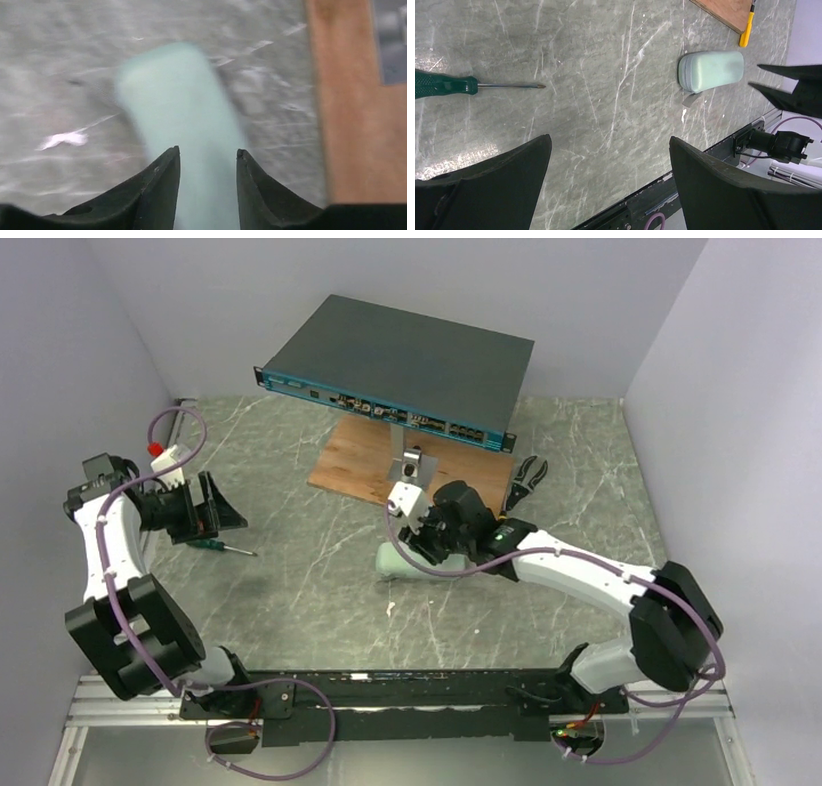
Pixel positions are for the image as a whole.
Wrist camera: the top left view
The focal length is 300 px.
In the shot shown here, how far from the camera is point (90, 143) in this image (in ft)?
0.827

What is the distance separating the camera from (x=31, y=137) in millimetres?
247

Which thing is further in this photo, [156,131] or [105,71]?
[105,71]

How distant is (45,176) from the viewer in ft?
0.812

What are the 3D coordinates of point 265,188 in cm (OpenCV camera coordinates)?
(1.9, 2.3, 9.2)

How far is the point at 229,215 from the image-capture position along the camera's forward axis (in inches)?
8.42

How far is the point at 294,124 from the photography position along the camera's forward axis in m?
0.272

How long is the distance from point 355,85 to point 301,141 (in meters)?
0.071

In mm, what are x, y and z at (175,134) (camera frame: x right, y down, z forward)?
(-19, 13, 208)

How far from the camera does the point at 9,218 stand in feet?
0.119

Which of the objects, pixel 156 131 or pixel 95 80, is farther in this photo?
pixel 95 80

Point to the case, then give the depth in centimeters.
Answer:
(185,101), 20.9 centimeters

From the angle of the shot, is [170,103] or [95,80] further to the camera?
[95,80]

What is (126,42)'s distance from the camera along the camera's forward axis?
257 mm

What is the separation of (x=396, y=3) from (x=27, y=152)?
350mm

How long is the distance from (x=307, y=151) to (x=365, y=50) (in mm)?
106

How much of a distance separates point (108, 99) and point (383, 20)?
25.8cm

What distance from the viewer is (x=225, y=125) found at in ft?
0.709
